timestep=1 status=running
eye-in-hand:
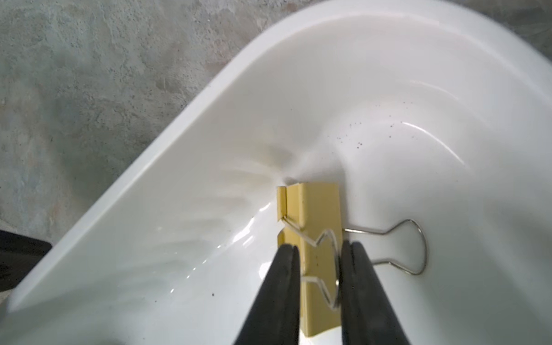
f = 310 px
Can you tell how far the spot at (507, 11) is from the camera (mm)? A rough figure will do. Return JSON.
{"result_mm": 102}

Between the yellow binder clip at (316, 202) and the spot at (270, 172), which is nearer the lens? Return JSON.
{"result": "yellow binder clip at (316, 202)"}

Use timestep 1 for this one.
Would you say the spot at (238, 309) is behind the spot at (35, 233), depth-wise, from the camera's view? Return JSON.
{"result": false}

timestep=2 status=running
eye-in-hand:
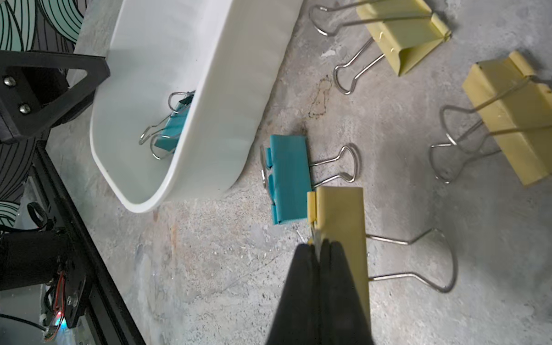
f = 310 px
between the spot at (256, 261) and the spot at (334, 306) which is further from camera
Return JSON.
{"result": "spot at (256, 261)"}

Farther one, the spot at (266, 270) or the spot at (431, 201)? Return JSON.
{"result": "spot at (266, 270)"}

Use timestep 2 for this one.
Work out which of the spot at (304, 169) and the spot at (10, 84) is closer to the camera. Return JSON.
{"result": "spot at (304, 169)"}

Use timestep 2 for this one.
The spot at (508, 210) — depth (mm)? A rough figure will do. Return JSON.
{"result_mm": 124}

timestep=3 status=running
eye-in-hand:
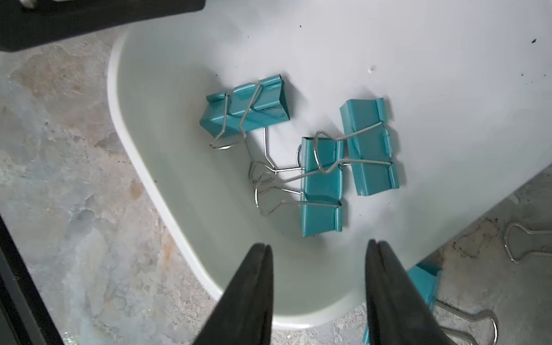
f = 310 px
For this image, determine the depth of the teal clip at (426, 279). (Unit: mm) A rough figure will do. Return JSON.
{"result_mm": 173}

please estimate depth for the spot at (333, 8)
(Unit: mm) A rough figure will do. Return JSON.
{"result_mm": 191}

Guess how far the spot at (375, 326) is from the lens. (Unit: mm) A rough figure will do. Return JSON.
{"result_mm": 77}

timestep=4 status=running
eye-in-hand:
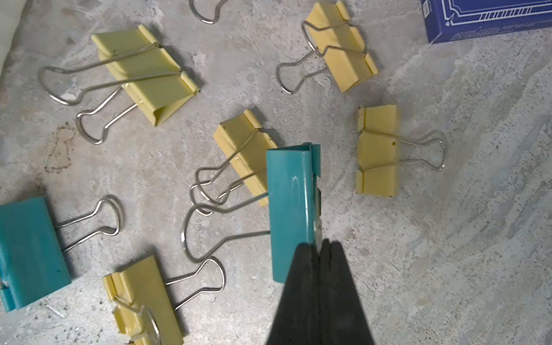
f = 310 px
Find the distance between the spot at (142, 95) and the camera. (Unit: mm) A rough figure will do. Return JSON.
{"result_mm": 180}

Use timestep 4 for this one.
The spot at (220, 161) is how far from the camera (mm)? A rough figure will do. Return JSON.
{"result_mm": 197}

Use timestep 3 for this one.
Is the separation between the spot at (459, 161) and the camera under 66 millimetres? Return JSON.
{"result": false}

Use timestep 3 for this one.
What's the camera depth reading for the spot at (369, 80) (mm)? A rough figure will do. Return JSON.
{"result_mm": 184}

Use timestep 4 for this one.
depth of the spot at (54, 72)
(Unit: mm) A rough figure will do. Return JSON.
{"result_mm": 201}

